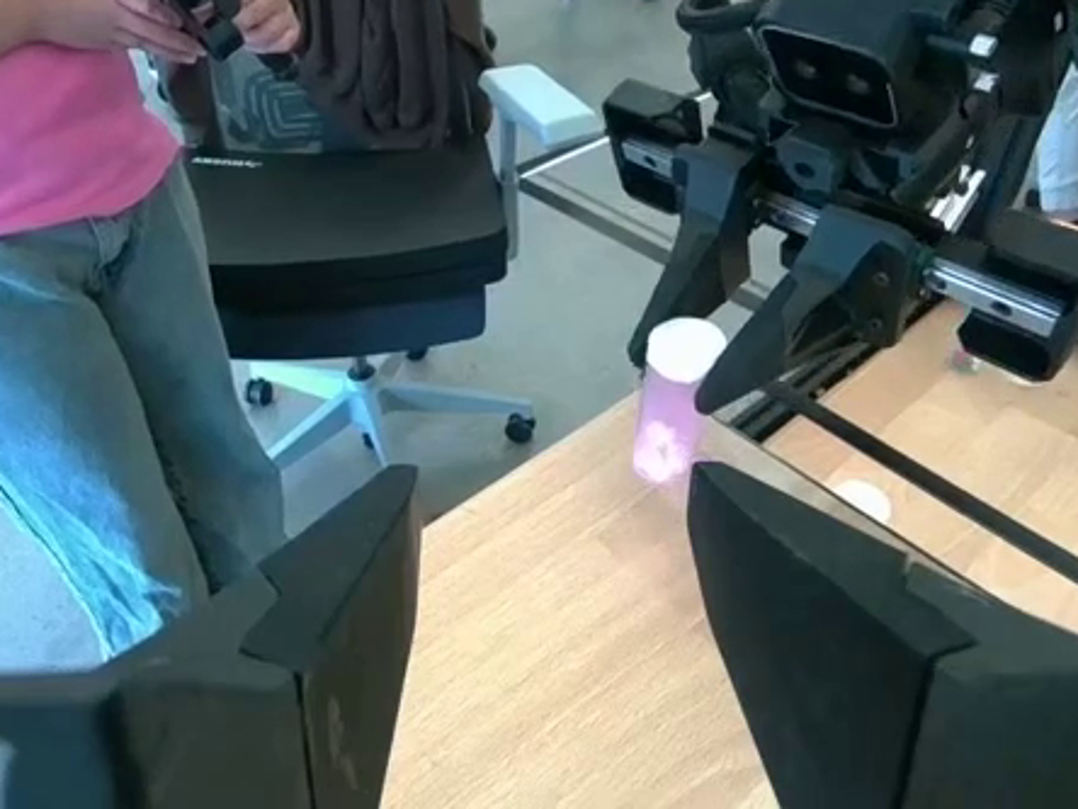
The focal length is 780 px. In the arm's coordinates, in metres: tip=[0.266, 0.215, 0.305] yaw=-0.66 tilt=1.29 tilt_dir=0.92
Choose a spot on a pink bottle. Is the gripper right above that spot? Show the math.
Pink bottle: pixel (683, 338)
Spot straight below the gripper: below the image
Gap right in the image ≈ 0.051 m
Gap up in the image ≈ 0.142 m
Image right, in the arm's axes = (cos(yaw), sin(yaw)) = (cos(-0.66), sin(-0.66)) = (0.790, -0.613)
Image up, in the arm's axes = (-sin(yaw), cos(yaw)) = (0.613, 0.790)
Move = gap right × image right + gap up × image up = 0.051 × (0.790, -0.613) + 0.142 × (0.613, 0.790) = (0.127, 0.081) m
Goal = tip + move = (0.266, 0.215) + (0.127, 0.081) = (0.393, 0.296) m
Length of the move = √(0.127² + 0.081²) = 0.151 m
Lined up (within 0.02 m)? 0.151 ≥ 0.02, so no
